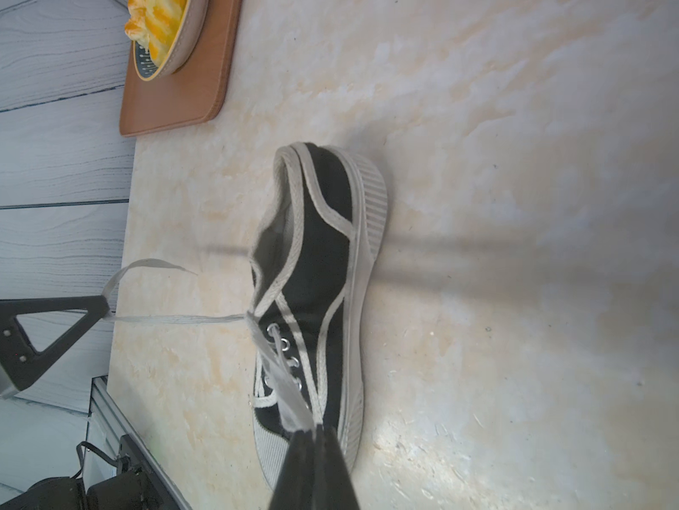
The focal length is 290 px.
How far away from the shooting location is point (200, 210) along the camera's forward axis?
0.361m

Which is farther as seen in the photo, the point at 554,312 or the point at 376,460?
the point at 376,460

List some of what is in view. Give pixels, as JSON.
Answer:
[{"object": "white lace", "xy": [177, 318]}]

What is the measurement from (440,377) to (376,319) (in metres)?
0.053

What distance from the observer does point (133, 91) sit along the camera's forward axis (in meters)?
0.500

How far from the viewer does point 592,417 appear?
0.142m

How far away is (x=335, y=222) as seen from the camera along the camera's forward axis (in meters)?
0.169

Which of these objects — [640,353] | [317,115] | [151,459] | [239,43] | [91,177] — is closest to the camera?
[640,353]

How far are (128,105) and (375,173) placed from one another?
562mm

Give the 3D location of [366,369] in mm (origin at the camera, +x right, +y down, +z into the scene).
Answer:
(19, 79, 209)

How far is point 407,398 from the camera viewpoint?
0.624ft

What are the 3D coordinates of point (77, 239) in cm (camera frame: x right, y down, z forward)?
(-50.9, -2.7, 50.9)

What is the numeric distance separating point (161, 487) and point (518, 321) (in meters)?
0.455

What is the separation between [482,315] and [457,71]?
0.143 meters

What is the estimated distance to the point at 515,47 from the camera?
0.179 metres

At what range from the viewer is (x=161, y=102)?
0.439 metres

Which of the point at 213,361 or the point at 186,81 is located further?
the point at 186,81

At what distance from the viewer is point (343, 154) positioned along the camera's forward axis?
0.606 ft
